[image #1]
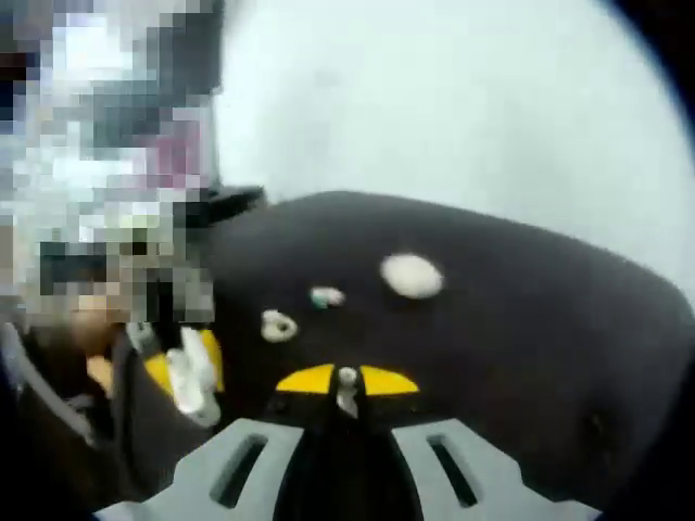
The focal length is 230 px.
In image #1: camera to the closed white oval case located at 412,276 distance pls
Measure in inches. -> Around 8.3 inches
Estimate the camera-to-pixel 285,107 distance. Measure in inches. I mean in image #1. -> Around 32.3 inches
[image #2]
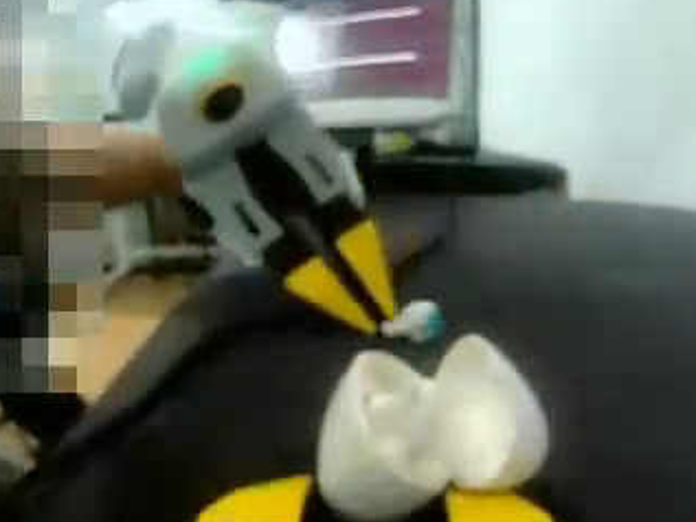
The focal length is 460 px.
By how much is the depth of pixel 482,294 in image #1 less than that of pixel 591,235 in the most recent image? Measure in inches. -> 8.9 inches
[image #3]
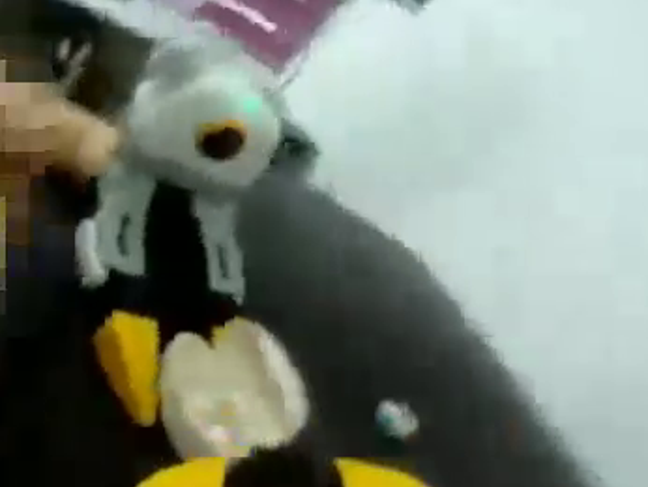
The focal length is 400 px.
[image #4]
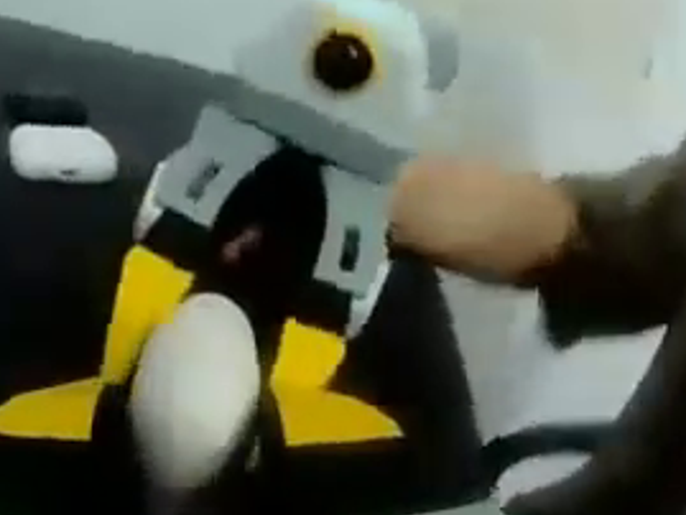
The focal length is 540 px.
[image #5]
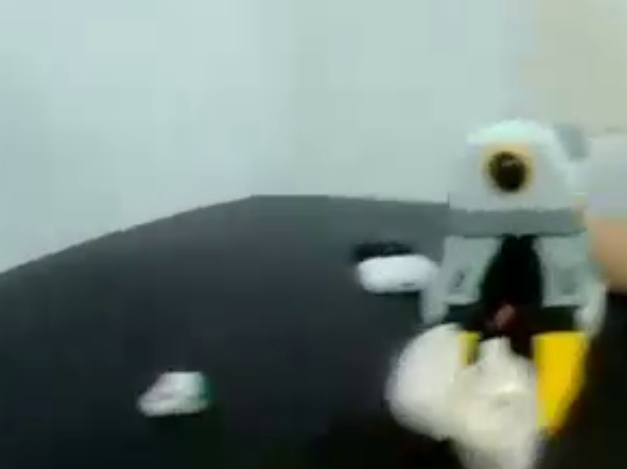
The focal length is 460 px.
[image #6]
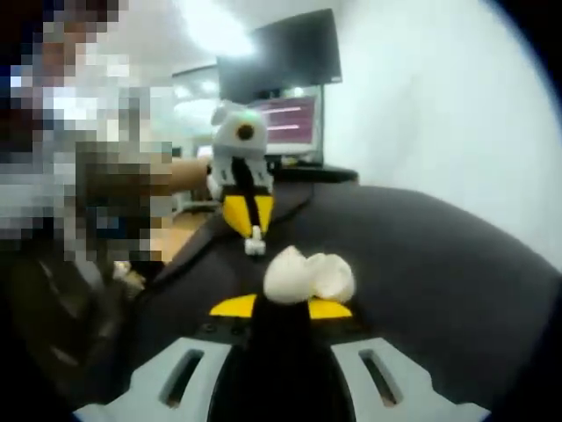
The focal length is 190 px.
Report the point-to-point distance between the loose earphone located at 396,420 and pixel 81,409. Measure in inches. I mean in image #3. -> Around 7.8 inches
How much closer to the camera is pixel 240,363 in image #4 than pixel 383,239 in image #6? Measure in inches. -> 4.3 inches
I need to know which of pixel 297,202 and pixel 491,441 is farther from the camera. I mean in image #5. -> Pixel 297,202
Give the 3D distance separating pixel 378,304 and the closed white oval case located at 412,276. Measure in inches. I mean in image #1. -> Around 1.6 inches
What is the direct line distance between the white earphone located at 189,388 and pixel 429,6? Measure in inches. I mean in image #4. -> Around 28.0 inches
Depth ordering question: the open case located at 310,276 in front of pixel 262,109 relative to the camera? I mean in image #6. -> Yes
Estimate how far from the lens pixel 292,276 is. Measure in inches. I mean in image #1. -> Around 10.9 inches
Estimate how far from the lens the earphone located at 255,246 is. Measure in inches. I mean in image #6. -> Around 7.0 inches
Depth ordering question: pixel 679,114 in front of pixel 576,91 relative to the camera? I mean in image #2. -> Yes
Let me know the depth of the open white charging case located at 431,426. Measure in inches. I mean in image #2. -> Around 4.1 inches
